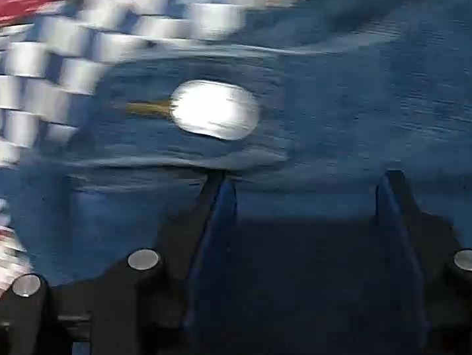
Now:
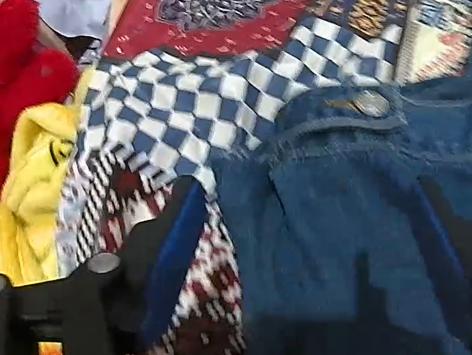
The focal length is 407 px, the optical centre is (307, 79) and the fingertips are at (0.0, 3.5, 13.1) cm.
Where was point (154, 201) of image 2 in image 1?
out of view
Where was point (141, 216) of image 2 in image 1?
out of view
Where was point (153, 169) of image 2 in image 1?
out of view
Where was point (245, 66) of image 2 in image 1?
[45, 24]
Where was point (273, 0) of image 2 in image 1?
out of view
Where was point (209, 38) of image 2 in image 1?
out of view
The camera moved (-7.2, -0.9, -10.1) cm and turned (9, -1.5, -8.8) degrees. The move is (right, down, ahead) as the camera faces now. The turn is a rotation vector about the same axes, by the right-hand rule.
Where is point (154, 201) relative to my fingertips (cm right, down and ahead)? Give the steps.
In image 1: out of view, so can't triangulate
Depth ≈ 21.9 cm
Right of the camera ≈ -9.0 cm
Down from the camera ≈ 7.1 cm
Offset = (right, down, depth) - fingertips = (-9.0, 7.1, 21.9) - (0.0, 3.5, 13.1) = (-9.0, 3.6, 8.8) cm
Would the fingertips close on that exact spot? no
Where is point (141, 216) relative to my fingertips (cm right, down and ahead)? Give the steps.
In image 1: out of view, so can't triangulate
Depth ≈ 21.1 cm
Right of the camera ≈ -9.6 cm
Down from the camera ≈ 7.9 cm
Offset = (right, down, depth) - fingertips = (-9.6, 7.9, 21.1) - (0.0, 3.5, 13.1) = (-9.6, 4.4, 8.0) cm
Would the fingertips close on that exact spot? no
